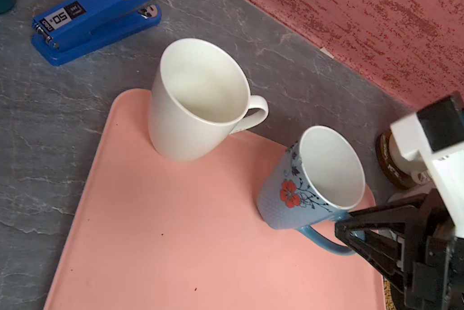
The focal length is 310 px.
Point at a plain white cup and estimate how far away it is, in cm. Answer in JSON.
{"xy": [202, 103], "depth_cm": 32.0}
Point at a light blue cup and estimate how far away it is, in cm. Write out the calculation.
Location: (325, 180)
Endpoints: (275, 167), (359, 202)
Span in the image = √((359 - 275)² + (202 - 167)²) = 91 px
Actual span ≈ 8.9 cm
Depth = focal length × actual span / span in the image = 310 × 8.9 / 91 = 30.3 cm
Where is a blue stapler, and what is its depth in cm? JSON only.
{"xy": [115, 9], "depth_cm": 31.7}
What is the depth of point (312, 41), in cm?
59.1
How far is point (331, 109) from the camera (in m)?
0.521
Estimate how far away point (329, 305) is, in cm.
38.1
